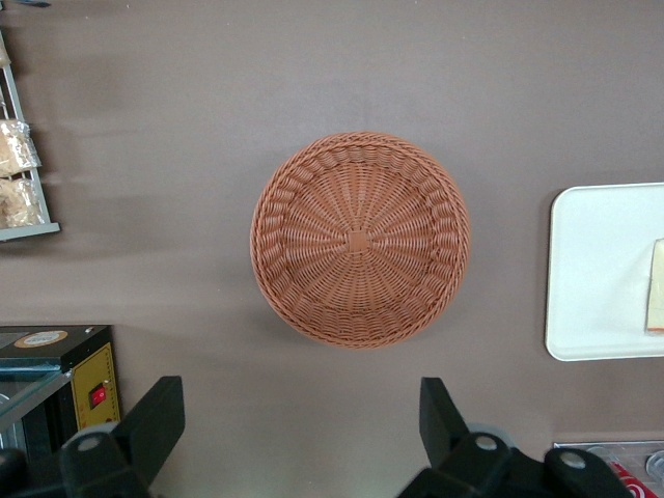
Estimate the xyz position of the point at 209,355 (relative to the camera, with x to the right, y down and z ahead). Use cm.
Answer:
(-19.6, 15.7, 62.7)

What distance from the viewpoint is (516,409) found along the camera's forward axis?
641 millimetres

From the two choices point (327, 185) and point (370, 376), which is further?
point (370, 376)

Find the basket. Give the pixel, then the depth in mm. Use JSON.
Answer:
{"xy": [360, 238], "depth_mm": 579}

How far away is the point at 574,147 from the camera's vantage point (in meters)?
0.568

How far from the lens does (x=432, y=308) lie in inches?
21.96

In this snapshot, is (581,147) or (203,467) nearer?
(581,147)

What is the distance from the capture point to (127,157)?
574 millimetres

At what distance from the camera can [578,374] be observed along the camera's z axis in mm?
630

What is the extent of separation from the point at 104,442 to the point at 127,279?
56.1cm

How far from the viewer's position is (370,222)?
57.4 cm

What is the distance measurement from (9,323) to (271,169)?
1.550ft

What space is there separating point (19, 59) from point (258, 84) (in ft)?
1.079

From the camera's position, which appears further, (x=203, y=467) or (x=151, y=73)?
(x=203, y=467)

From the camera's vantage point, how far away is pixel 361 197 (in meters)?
0.569

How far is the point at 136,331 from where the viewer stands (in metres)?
0.620

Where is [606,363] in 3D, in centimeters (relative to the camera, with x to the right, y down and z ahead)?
(42.5, 17.1, 62.6)

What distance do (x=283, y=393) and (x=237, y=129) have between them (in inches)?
16.07
